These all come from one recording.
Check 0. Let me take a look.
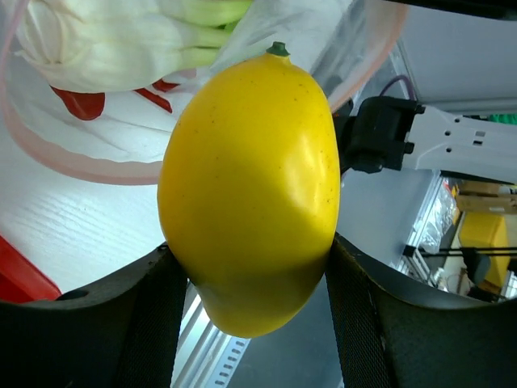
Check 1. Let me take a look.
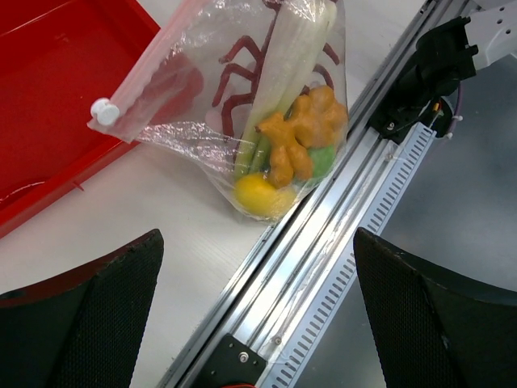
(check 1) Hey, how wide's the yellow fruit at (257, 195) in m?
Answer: 0.042 m
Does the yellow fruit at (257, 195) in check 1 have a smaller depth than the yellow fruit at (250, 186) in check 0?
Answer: nope
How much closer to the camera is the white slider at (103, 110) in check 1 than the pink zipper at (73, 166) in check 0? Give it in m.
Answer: 0.066 m
